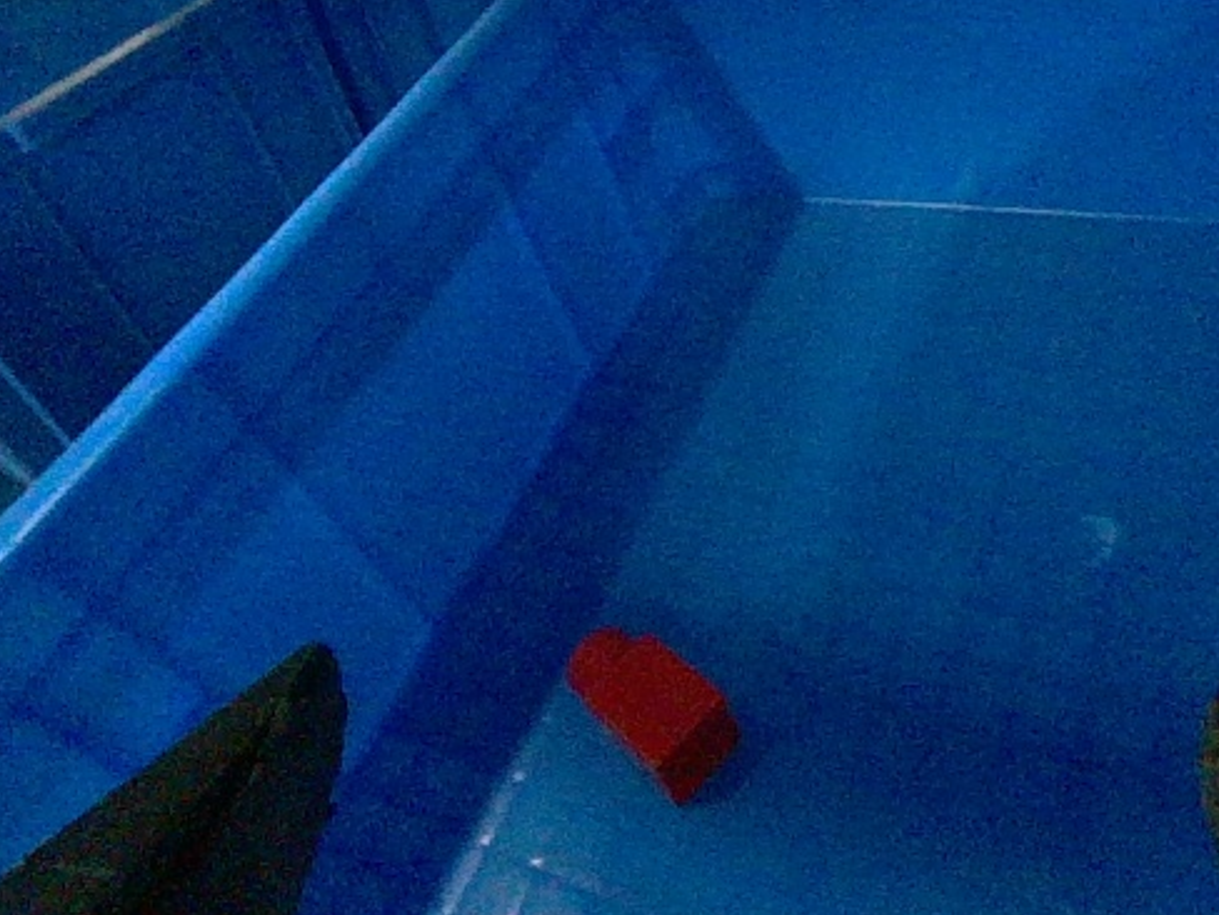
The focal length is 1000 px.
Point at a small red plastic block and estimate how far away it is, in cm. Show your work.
Pixel: (655, 708)
Endpoints: (593, 634), (719, 770)
Span in pixels = sqrt((719 - 593)**2 + (770 - 634)**2) = 185 px
Physical span ~ 6.4 cm
Depth = focal length * physical span / span in pixels = 1000 * 6.4 / 185 = 34.6 cm
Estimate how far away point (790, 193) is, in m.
0.519
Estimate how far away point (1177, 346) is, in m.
0.401
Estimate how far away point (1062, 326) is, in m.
0.415
